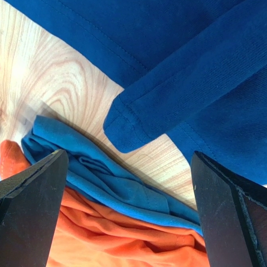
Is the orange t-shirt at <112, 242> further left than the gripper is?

yep

